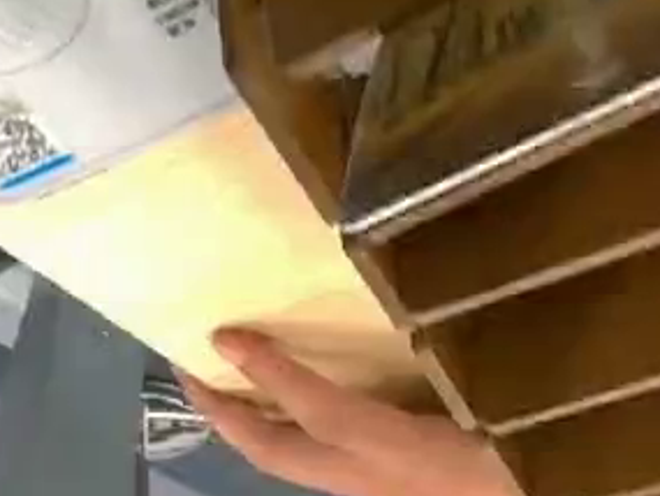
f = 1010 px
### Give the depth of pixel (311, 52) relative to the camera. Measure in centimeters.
16.0 centimeters, roughly.

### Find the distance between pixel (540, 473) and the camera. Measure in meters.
Depth: 0.213 meters.

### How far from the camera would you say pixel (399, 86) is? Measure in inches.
I'd say 5.2 inches.

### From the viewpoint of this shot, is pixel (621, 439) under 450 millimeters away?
Yes.

